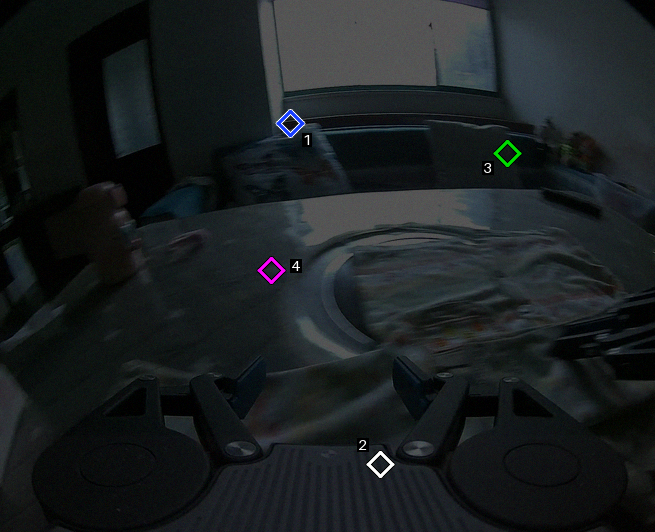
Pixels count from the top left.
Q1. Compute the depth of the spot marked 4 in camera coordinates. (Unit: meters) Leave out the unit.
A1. 0.4

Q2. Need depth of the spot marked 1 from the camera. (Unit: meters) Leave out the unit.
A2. 2.1

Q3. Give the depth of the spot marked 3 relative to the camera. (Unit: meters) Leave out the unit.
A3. 1.7

